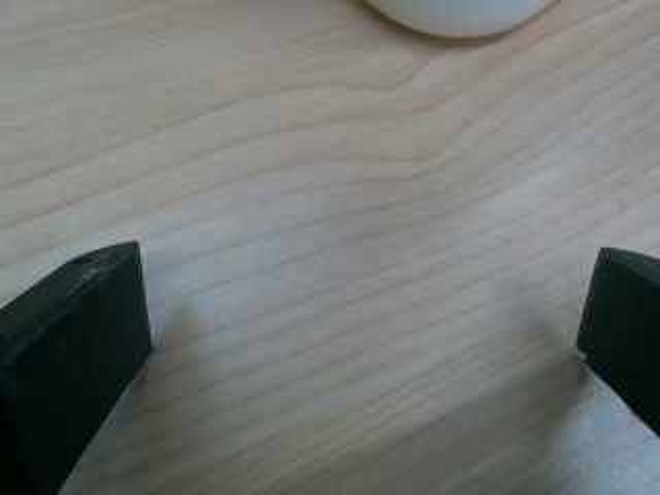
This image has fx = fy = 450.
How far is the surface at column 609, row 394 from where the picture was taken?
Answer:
10.5 cm
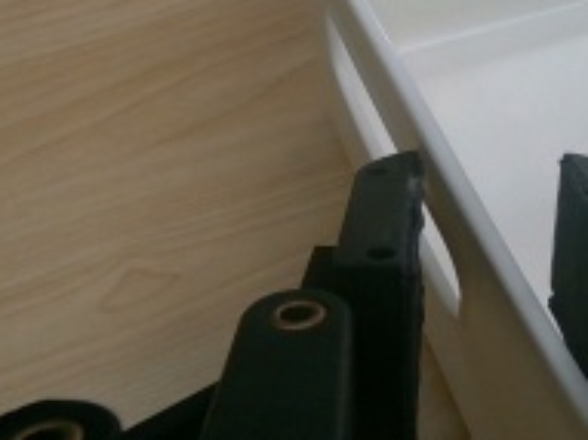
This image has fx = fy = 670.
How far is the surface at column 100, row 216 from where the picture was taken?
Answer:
21.2 cm
